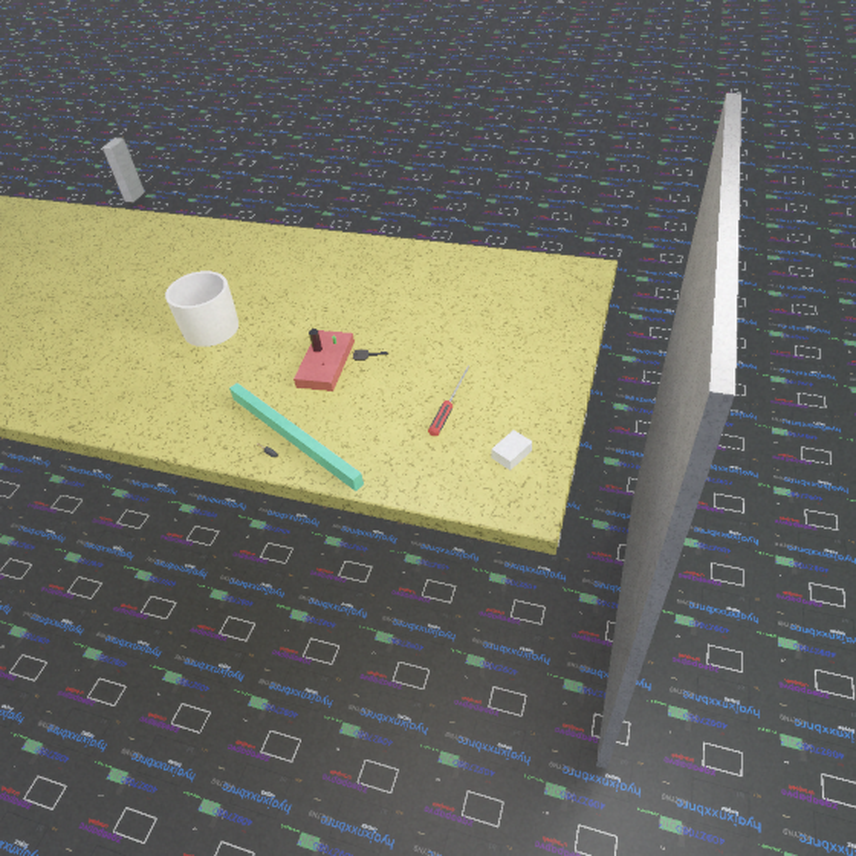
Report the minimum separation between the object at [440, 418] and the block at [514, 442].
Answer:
approximately 7.9 cm
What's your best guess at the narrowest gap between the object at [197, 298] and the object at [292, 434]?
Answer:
approximately 13.4 cm
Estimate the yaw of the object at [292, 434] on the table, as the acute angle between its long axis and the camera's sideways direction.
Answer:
approximately 43°
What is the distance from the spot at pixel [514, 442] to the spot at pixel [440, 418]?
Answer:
approximately 10.9 cm
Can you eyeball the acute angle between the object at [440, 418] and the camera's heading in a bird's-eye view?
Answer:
approximately 27°
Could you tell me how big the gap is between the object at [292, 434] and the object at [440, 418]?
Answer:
approximately 11.6 cm
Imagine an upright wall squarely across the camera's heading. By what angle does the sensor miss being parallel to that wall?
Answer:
approximately 47°
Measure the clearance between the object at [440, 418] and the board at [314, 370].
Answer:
approximately 16.6 cm
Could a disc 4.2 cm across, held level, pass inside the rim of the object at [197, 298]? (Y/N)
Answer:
Y
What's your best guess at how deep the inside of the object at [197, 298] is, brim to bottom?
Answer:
approximately 7.5 cm
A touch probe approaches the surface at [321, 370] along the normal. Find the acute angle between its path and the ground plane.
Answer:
approximately 90°
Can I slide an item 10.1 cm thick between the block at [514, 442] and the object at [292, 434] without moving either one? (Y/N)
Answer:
Y
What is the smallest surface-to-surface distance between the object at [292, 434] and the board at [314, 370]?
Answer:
approximately 6.1 cm
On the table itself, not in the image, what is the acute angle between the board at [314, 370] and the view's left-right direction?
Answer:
approximately 78°
